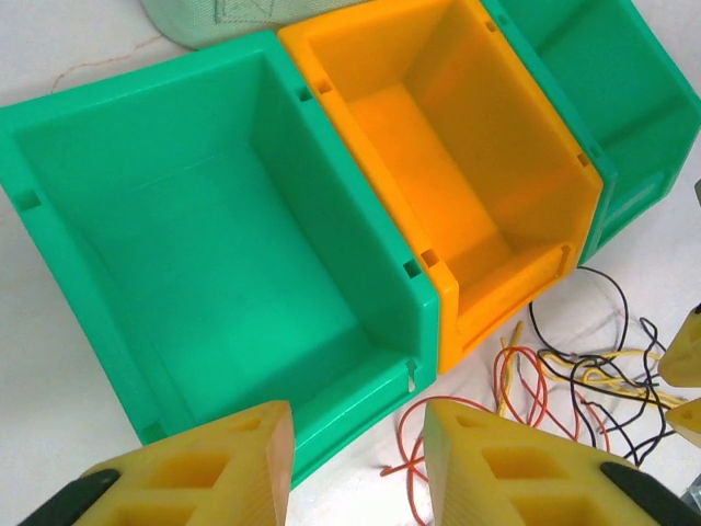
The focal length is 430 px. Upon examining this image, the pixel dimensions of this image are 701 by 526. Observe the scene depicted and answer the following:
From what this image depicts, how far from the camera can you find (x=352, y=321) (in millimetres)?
243

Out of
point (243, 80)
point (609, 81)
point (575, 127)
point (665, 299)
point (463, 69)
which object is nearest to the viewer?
point (243, 80)

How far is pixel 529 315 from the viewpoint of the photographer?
0.945 feet

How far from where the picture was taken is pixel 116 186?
205 mm

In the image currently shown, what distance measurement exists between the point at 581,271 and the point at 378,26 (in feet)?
0.72

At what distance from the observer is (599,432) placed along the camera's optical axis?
11.08 inches

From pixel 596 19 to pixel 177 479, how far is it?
1.180 ft

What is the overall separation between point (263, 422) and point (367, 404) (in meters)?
0.13

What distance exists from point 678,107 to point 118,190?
1.124 feet

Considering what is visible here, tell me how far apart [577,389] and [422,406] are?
0.377ft

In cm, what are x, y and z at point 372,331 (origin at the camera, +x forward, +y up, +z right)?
(23.2, -3.7, 1.2)

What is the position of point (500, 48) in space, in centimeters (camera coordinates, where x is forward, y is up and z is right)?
(23.1, 11.5, 8.0)

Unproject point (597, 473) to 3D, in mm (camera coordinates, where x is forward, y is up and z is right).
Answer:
(61, -30, 35)

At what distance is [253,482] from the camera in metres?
0.06

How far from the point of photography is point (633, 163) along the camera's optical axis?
0.32 metres

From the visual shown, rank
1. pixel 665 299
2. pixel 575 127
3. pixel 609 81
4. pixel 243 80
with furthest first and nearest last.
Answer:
pixel 665 299
pixel 609 81
pixel 575 127
pixel 243 80

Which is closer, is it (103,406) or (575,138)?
(103,406)

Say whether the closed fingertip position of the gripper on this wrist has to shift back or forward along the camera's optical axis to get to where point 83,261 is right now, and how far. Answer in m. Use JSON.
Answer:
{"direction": "forward", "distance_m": 0.051}

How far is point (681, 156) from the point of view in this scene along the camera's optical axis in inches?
11.46

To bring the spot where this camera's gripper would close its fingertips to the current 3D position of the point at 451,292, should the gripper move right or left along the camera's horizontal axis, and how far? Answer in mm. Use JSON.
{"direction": "right", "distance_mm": 41}

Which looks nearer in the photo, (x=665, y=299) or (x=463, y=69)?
(x=463, y=69)

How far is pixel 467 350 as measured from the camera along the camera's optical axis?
0.23 meters

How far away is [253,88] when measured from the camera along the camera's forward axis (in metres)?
0.20

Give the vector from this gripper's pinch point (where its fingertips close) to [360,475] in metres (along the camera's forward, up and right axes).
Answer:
(0.135, -0.079, 0.004)

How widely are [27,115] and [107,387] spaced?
0.405ft

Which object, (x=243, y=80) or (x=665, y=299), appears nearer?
(x=243, y=80)

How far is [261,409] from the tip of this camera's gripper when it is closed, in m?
0.02
